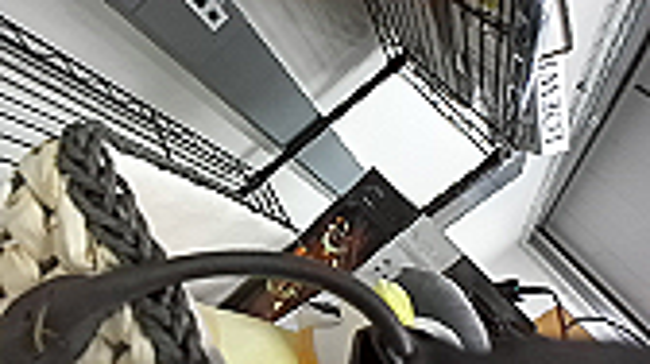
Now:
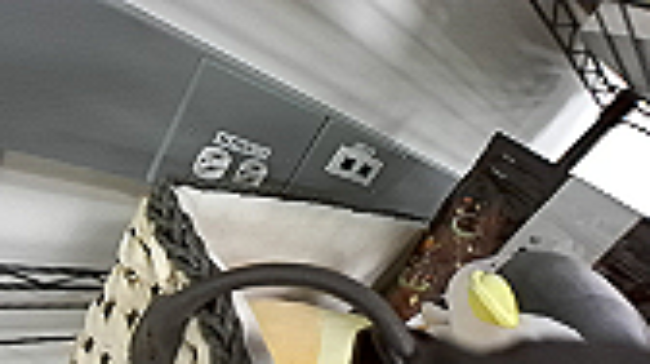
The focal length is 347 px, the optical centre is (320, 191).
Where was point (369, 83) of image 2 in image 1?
out of view
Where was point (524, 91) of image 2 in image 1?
[343, 26]
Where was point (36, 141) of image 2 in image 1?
out of view
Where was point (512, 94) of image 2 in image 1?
[335, 24]
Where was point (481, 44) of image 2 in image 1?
out of view
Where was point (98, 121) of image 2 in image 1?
out of view
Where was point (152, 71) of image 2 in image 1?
out of view
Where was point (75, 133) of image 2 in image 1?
out of view
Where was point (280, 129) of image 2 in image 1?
out of view
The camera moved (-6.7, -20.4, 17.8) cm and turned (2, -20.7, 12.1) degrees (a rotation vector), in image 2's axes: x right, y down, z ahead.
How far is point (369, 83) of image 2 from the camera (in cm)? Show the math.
Match in image 1: out of view, so can't triangulate
Depth ≈ 38.9 cm
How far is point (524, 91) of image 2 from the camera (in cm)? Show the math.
Match in image 1: (343, 26)
Lens distortion: small
With the camera's turn undone = (343, 26) rotated by (-2, 20.7, -12.1) degrees = (438, 14)
Disparity in x = 438 - 524 = -86 px
Pixels from centre = 438 - 320 = 118 px
Depth = (focal length × move right - pixels from centre × move ahead) / disparity = (347 × (-6.7) - 118 × 17.8) / (-86) = (-2324.9 - 2100.4) / (-86) = -4425.3 / (-86) = 51.5 cm
